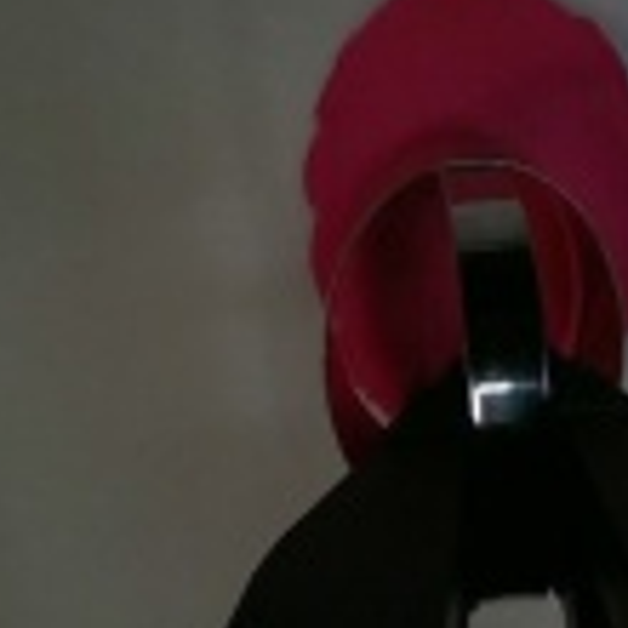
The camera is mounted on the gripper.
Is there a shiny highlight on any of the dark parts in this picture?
Yes, a bright glint shows on a dark part near the right side.
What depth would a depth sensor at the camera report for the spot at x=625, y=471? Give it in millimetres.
96 mm
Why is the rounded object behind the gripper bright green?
It's actually pinkish red, not green.
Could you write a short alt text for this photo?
A dim close-up of a rounded, hollow object behind dark gripper parts, against a plain greyish background.
